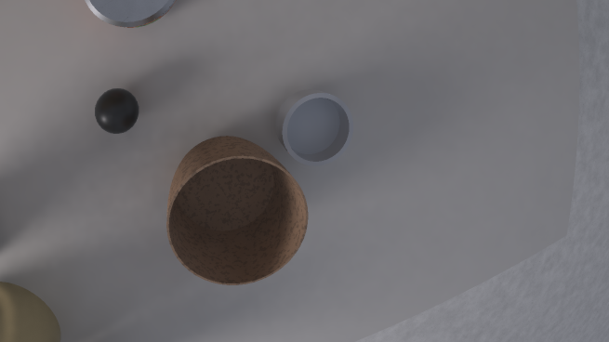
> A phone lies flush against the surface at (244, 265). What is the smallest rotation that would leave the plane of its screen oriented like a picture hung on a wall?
About 2°
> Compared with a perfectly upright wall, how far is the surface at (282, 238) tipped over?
About 2°
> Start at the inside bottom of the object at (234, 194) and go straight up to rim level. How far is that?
About 8.7 centimetres
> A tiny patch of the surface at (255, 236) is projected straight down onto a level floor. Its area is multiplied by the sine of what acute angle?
About 7°
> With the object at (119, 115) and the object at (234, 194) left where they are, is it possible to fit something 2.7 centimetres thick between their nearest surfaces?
Yes
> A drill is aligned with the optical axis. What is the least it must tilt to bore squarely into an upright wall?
About 64°
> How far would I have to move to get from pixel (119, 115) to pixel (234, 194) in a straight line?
About 14.3 centimetres
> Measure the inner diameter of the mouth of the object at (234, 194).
About 11.2 centimetres
